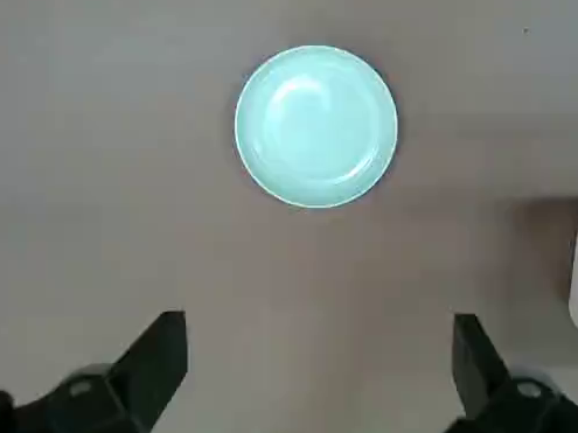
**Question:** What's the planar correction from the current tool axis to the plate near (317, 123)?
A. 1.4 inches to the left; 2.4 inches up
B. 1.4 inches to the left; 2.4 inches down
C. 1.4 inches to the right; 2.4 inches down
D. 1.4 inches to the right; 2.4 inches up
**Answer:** A.

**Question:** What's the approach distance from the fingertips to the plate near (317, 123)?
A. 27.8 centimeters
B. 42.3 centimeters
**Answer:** B.

